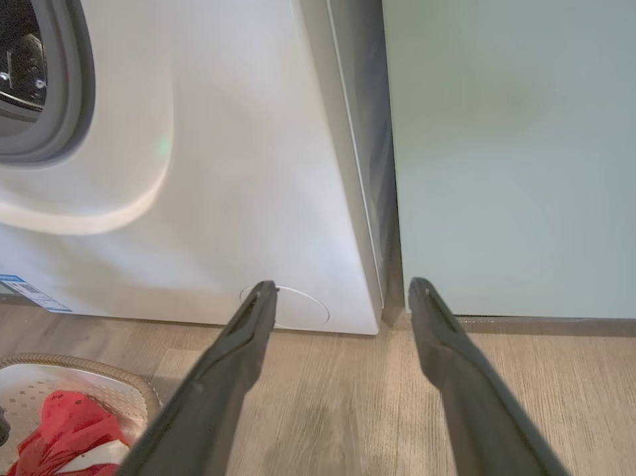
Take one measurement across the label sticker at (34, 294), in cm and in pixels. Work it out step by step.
Real span ≈ 11.0 cm
Opposite edges: (1, 274), (61, 311)
Apparent span = √((61 − 1)² + (311 − 274)²) = 70 px
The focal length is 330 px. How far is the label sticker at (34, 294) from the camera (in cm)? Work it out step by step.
Depth = focal length × real span / apparent span = 330 × 11.0 / 70 = 51.9 cm
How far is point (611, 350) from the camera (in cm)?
38.4
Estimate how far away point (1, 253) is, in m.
0.428
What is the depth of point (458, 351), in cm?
7.8
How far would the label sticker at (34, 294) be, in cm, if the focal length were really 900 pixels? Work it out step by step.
Depth = focal length × real span / apparent span = 900 × 11.0 / 70 = 141.4 cm
